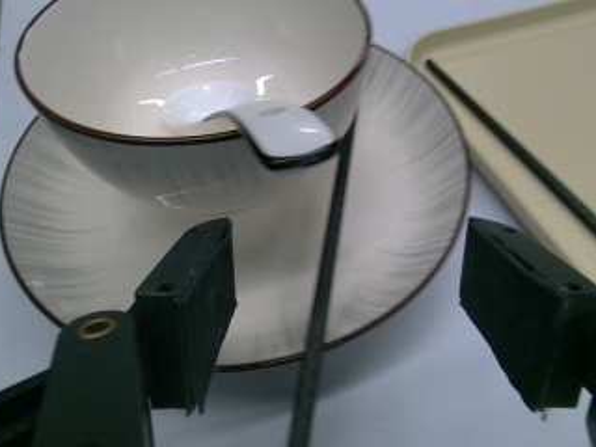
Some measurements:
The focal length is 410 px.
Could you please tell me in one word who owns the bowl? Unknown
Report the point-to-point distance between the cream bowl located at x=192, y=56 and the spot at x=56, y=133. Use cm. 8.2 centimetres.
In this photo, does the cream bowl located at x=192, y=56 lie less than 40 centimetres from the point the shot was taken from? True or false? True.
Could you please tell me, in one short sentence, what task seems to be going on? The gripper seems to be handling tableware, perhaps picking up or placing a chopstick.
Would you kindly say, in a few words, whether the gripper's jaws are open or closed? They are open.
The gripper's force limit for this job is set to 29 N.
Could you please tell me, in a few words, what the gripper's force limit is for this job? 29 N
